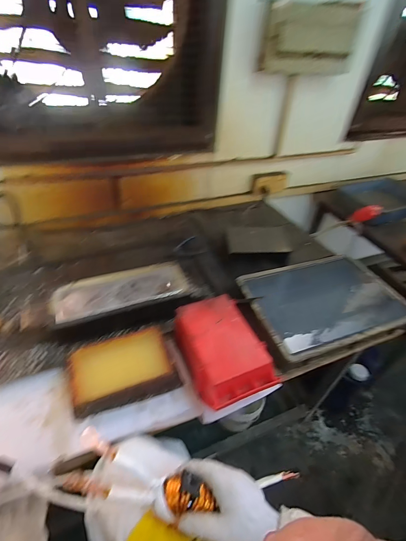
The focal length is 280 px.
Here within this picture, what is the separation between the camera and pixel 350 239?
1.349 metres

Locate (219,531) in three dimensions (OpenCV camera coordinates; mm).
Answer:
(21, 340, 368)

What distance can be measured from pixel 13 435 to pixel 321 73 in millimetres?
1380

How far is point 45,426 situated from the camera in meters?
0.557

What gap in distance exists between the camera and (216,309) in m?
0.655

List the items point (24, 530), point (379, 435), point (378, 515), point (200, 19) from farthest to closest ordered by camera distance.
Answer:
point (379, 435)
point (378, 515)
point (200, 19)
point (24, 530)

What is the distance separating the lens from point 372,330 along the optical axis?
74.2 centimetres

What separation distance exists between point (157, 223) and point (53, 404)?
0.722 m

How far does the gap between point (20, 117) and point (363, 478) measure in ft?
6.362

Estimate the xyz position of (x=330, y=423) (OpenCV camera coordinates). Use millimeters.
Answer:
(640, 769, 1418)

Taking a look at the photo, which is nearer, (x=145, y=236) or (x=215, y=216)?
(x=145, y=236)

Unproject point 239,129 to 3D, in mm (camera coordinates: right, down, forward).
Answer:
(146, -561, 1121)

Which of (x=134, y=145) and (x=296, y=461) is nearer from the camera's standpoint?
(x=134, y=145)

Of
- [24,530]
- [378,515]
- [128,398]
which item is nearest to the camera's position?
[24,530]

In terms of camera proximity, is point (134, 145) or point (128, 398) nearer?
point (128, 398)

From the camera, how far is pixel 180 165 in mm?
1164

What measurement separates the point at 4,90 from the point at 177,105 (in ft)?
1.769

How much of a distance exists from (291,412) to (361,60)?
147.7cm

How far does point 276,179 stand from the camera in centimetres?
127.0

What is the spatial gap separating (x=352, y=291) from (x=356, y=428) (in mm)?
886

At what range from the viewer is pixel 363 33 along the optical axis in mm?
1075

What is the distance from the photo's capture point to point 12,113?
2.897 ft

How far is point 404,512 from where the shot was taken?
117.8cm
